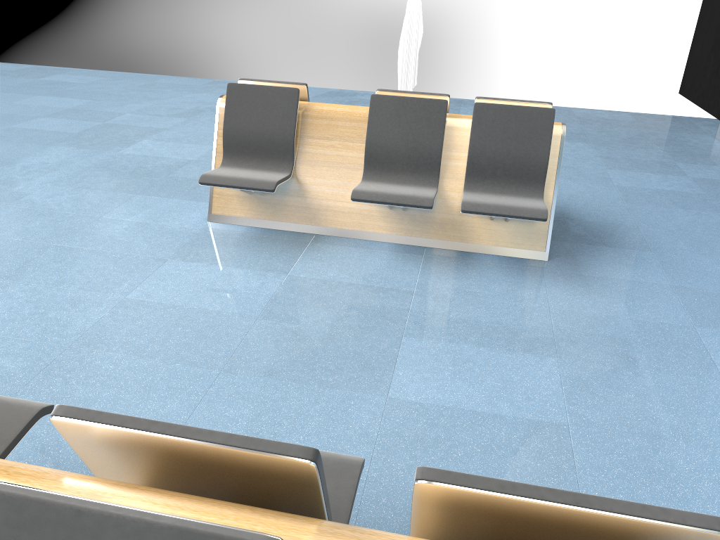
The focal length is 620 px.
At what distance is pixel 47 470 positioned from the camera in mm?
1133

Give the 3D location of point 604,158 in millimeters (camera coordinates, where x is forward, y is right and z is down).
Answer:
(6224, 2439, -1112)

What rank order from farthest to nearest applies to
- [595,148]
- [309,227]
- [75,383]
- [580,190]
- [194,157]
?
[595,148]
[194,157]
[580,190]
[309,227]
[75,383]

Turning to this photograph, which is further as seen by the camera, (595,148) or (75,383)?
(595,148)

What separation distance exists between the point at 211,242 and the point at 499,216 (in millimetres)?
1796

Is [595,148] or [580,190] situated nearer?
[580,190]

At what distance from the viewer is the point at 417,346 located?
2979 mm

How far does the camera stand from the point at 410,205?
144 inches

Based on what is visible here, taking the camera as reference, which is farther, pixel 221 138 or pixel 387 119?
pixel 221 138

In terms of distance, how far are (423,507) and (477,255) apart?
3.01 metres

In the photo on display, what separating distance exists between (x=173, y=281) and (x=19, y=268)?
0.90 meters

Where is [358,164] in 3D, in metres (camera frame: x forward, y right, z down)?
(4.08, -0.01, -0.69)

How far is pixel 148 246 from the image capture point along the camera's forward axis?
3879 mm

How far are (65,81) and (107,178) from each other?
4.60m

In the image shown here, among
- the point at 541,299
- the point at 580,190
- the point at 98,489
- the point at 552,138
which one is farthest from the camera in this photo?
the point at 580,190

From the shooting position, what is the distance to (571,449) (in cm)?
238

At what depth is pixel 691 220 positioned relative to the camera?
4.72 m

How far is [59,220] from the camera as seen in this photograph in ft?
13.8

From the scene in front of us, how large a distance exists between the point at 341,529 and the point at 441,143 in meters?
3.17

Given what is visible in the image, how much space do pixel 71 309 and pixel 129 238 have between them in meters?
0.91

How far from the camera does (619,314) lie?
11.0ft

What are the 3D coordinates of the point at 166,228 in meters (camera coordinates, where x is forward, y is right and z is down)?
(4.15, -1.29, -0.28)

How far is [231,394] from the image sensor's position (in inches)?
102
